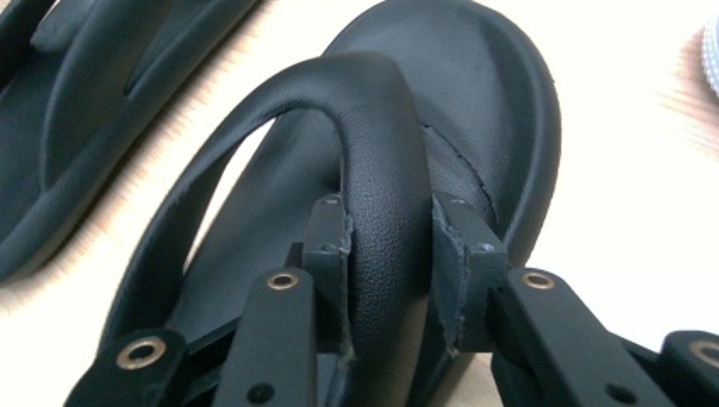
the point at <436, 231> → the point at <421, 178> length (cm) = 1.4
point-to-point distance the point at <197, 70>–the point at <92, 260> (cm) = 11.7
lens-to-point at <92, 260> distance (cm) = 18.6
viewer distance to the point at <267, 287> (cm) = 6.9
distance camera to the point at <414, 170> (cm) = 9.2
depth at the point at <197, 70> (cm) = 21.0
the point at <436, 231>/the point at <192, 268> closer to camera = point at <436, 231>
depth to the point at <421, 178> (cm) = 9.3
